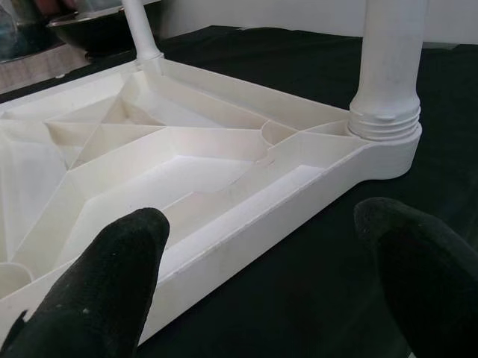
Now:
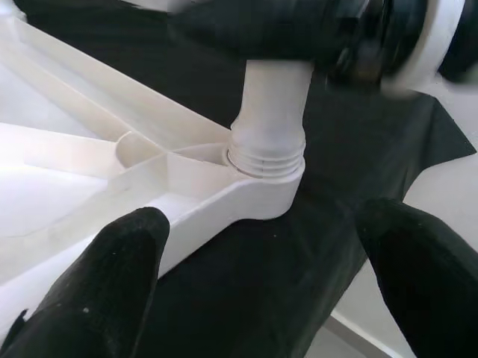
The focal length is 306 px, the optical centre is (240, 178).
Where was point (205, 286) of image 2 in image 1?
[340, 229]
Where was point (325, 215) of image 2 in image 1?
[449, 174]
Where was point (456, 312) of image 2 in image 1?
on the gripper
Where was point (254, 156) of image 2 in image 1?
[373, 123]
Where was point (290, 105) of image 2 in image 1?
[404, 73]
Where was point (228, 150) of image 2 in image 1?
[349, 124]
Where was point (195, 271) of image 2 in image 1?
[330, 219]
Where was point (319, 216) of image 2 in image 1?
[443, 175]
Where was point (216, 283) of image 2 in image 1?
[349, 227]
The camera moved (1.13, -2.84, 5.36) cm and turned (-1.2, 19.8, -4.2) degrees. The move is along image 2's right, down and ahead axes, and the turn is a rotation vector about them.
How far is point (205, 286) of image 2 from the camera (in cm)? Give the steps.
Same point in image 1: (340, 229)
Lens distortion: small
Corrected for the turn = (340, 229) rotated by (1.2, -19.8, 4.2) degrees = (227, 223)
Shift in y = 223 - 286 = -63 px
Pixels from centre = 223 - 178 = 45 px
Depth = (focal length · move down - pixels from centre · move ahead) / shift = (306 · (-2.84) - 45 · 5.36) / (-63) = (-869.04 - 241.2) / (-63) = -1110.24 / (-63) = 17.6 cm
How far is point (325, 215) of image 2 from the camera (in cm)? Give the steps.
Same point in image 1: (449, 174)
Lens distortion: small
Corrected for the turn = (449, 174) rotated by (1.2, -19.8, 4.2) degrees = (319, 178)
Shift in y = 178 - 215 = -37 px
Pixels from centre = 178 - 178 = 0 px
Depth = (focal length · move down - pixels from centre · move ahead) / shift = (306 · (-2.84) - 0 · 5.36) / (-37) = (-869.04 - 0) / (-37) = -869.04 / (-37) = 23.5 cm
